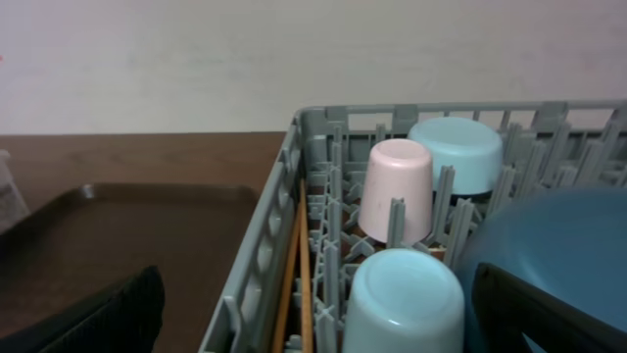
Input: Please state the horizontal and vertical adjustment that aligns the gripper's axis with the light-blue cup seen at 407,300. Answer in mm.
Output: 48 mm right / 51 mm down.
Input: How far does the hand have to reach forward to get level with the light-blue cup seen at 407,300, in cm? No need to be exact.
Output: Roughly 5 cm.
